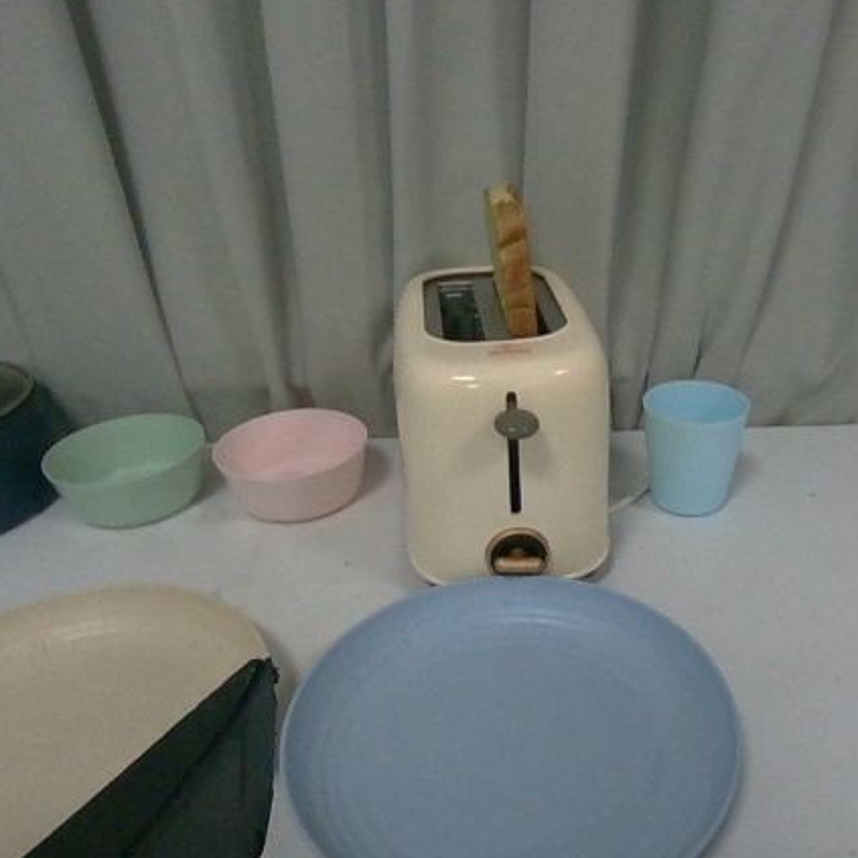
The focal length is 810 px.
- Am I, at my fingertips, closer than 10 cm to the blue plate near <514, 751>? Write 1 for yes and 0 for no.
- 0
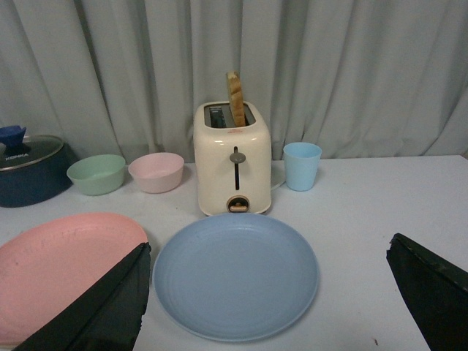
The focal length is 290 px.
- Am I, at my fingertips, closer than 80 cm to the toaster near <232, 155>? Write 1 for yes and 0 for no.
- 1
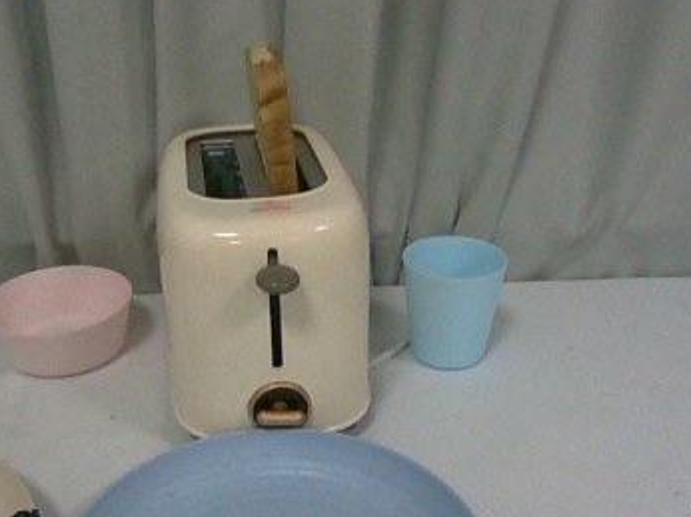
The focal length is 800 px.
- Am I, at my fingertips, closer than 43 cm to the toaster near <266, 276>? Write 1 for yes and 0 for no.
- 1
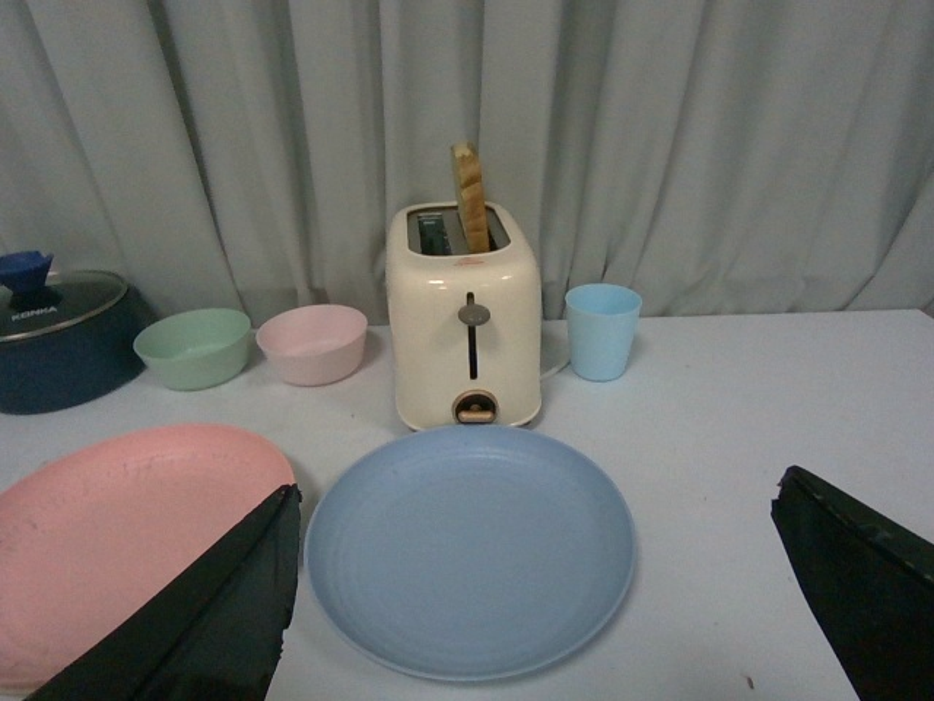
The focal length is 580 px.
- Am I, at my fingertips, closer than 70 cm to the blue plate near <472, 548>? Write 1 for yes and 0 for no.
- 1
